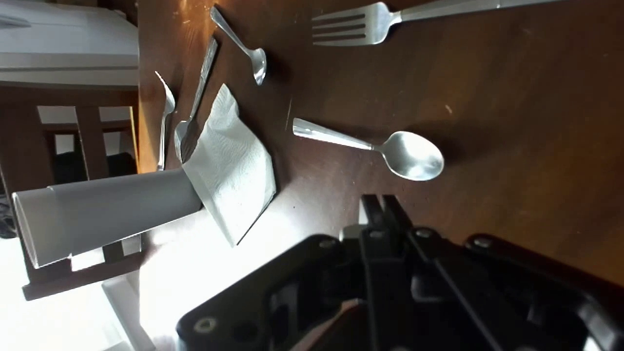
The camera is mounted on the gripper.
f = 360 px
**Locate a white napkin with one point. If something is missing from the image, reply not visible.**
x=239, y=165

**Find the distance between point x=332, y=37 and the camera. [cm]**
29.4 cm.

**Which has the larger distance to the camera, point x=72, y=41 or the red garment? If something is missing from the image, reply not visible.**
not visible

